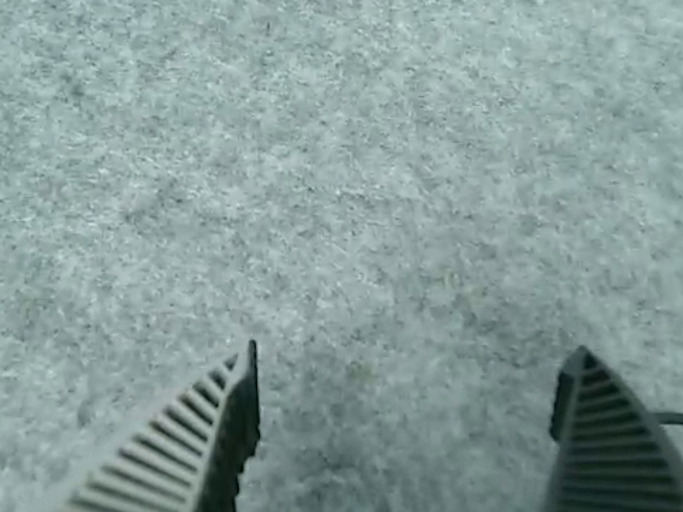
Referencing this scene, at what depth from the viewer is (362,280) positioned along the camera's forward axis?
0.190 meters

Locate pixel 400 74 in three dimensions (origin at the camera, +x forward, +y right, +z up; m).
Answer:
(0.222, 0.021, 0.063)

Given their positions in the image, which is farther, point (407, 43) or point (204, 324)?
point (407, 43)

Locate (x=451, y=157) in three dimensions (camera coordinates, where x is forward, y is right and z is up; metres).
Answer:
(0.212, 0.036, 0.033)

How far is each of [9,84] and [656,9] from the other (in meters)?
0.239

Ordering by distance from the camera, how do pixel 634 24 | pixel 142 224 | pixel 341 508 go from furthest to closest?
pixel 634 24 → pixel 142 224 → pixel 341 508

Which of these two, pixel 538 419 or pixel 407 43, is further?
pixel 407 43

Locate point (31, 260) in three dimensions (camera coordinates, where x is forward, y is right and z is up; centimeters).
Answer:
(17.8, -8.7, -0.1)

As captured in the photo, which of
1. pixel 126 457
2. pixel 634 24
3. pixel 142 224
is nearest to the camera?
pixel 126 457

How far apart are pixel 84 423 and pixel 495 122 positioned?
6.27 inches

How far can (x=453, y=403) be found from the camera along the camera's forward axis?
7.11 inches

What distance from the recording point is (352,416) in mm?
175

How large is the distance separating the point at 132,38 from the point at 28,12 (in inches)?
1.36

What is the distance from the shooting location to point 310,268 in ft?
0.621

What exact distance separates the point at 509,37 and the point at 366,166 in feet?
0.263

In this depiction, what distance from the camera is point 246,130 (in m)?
0.204

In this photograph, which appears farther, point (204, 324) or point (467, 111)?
point (467, 111)

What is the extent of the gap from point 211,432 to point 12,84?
152mm

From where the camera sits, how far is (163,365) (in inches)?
6.77

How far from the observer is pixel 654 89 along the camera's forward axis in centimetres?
23.8

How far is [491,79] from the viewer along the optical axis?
227 millimetres

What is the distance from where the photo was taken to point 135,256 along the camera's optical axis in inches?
7.17
